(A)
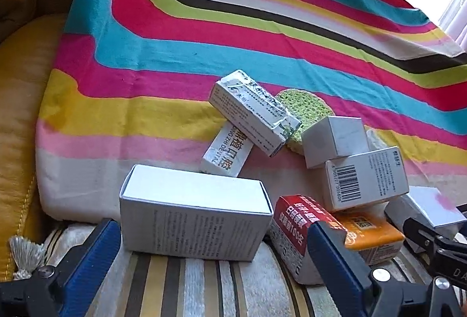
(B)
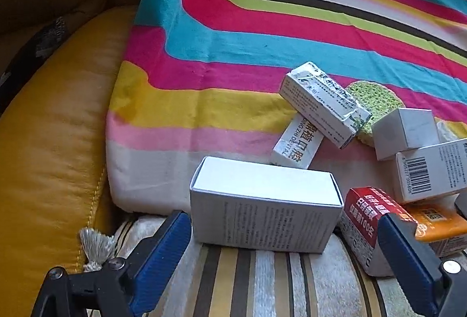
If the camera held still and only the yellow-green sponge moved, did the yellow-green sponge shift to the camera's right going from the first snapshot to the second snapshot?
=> yes
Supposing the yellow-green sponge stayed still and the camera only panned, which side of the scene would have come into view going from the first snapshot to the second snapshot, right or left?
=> left
